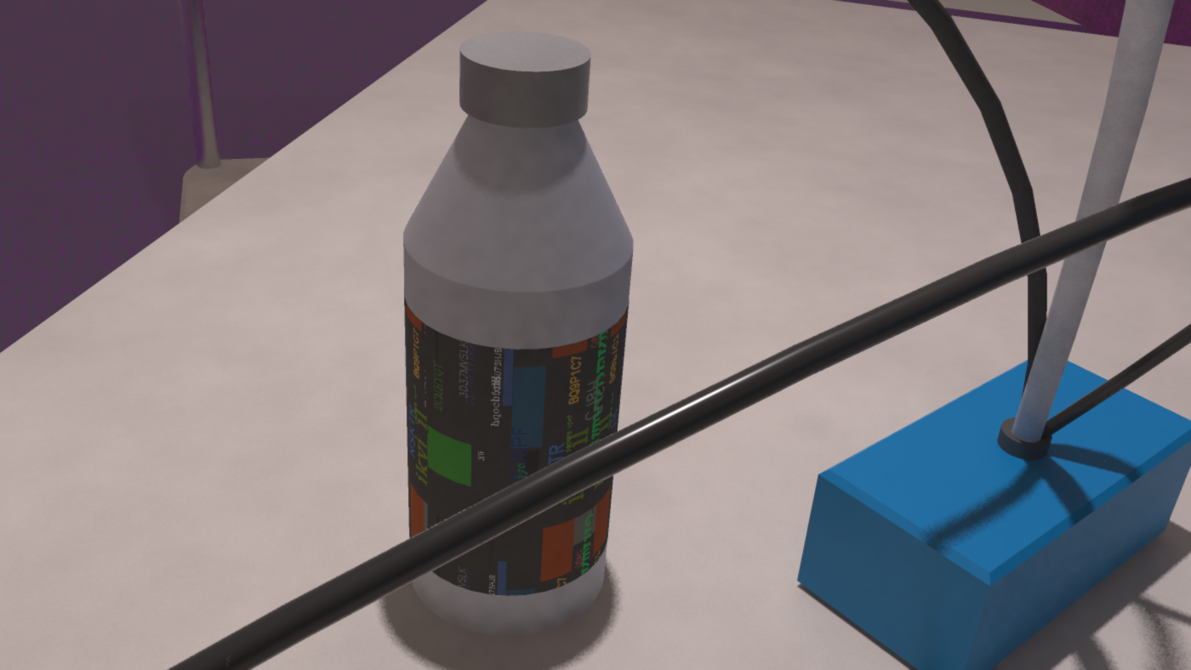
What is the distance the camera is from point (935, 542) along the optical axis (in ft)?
1.00

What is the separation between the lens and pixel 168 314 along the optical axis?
461mm

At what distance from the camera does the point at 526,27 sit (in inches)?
32.39

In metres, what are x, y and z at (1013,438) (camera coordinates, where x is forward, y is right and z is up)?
(0.338, 0.119, -0.030)

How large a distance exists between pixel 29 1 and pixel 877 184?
3.57 metres

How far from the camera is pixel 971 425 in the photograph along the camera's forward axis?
1.154 feet

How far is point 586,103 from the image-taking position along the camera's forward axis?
27.4 centimetres

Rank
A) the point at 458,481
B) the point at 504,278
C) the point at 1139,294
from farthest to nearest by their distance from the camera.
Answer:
the point at 1139,294
the point at 458,481
the point at 504,278

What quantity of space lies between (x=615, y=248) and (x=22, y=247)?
2.21 m

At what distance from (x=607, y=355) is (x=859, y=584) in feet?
0.33

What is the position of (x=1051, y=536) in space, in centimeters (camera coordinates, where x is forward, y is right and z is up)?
(31.1, 12.0, -5.3)

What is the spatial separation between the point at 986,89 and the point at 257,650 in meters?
0.21

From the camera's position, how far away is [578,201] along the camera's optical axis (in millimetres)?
275

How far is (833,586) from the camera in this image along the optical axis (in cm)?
33.8

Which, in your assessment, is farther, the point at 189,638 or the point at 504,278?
the point at 189,638

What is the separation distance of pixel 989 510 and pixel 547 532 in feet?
0.39

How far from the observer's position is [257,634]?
11.6 cm

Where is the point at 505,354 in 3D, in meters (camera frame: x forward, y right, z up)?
(0.279, -0.021, -0.005)

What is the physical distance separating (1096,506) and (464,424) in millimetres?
174

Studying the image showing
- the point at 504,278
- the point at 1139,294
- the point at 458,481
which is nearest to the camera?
the point at 504,278

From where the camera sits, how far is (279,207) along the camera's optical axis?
0.55 meters

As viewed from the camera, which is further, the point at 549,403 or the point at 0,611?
the point at 0,611

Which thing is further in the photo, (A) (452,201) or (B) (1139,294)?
(B) (1139,294)
